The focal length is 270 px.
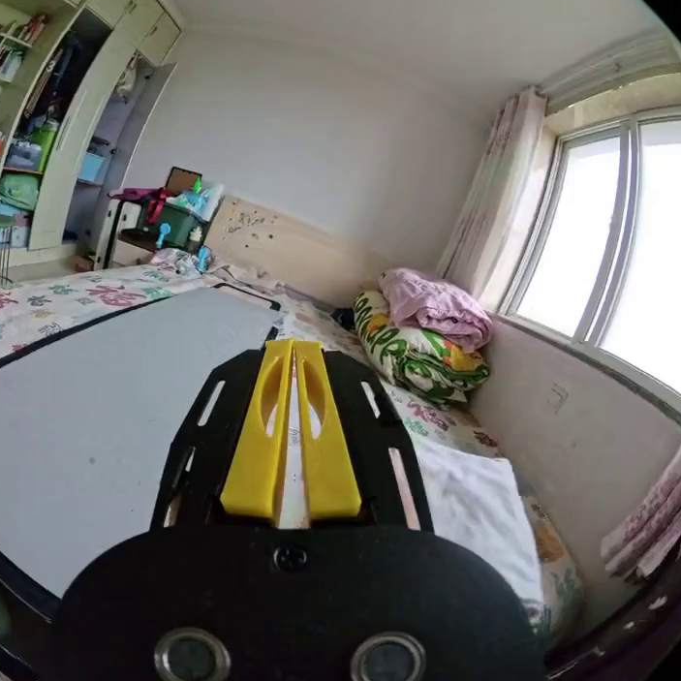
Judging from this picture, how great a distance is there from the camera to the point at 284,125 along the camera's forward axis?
6.405 ft

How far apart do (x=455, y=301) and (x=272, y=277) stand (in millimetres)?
1337

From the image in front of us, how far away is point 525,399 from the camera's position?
1.066 m

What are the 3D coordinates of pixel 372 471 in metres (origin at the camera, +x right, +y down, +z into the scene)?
(0.009, 0.034, 0.068)

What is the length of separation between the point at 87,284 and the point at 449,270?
86.38 inches

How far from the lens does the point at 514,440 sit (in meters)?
1.032

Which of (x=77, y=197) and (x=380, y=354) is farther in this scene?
(x=77, y=197)

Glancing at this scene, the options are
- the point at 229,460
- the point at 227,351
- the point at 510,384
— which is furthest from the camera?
the point at 510,384

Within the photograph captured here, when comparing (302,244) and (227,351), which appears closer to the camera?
(227,351)

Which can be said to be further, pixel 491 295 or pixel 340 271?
pixel 340 271

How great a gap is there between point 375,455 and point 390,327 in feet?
4.452

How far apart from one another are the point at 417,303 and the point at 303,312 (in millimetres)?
790

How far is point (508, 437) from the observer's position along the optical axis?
107.6cm

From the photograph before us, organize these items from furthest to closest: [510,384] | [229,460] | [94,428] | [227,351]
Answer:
[510,384], [227,351], [94,428], [229,460]

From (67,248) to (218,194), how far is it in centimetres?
171.1

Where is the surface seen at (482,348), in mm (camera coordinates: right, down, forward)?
(810, 39, 1463)

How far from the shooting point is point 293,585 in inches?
1.48

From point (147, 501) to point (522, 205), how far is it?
213.0 cm

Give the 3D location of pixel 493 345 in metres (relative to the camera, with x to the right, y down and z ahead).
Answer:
(0.842, 0.022, 1.399)

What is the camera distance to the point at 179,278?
4.324 feet

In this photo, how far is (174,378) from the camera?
1.680 ft

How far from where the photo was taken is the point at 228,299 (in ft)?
4.163

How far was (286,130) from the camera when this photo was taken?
1.966 m
